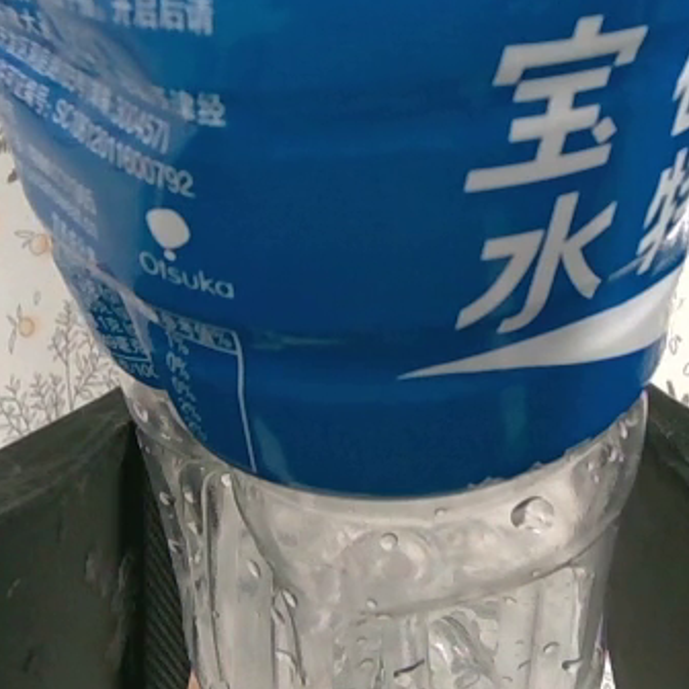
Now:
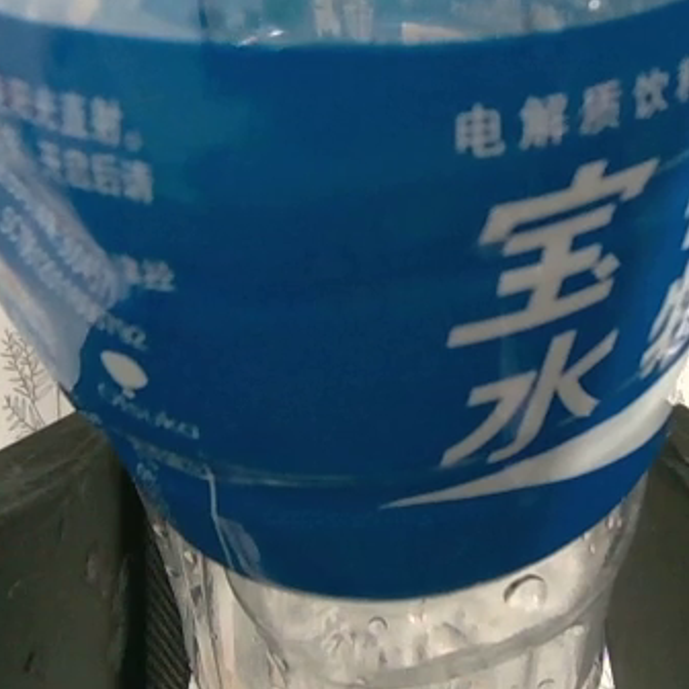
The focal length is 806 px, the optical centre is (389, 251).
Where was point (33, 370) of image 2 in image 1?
hidden
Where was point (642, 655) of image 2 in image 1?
on the gripper
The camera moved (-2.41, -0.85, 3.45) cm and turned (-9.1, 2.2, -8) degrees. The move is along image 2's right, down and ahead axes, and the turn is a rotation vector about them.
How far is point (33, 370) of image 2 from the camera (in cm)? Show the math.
Match in image 1: hidden, so can't triangulate
Depth ≈ 33.2 cm
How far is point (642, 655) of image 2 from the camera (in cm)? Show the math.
Match in image 1: it moves with the camera, so can't triangulate
Depth ≈ 8.7 cm
